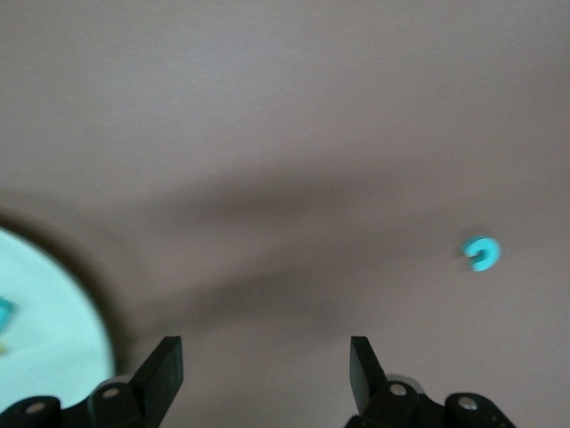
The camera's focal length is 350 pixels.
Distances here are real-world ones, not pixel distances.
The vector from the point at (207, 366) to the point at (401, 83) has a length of 236 millimetres.
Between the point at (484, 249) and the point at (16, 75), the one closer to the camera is the point at (16, 75).
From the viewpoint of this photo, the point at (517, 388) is 290 millimetres away.
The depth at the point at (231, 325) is 244 millimetres.
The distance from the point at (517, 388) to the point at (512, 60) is 260 millimetres.
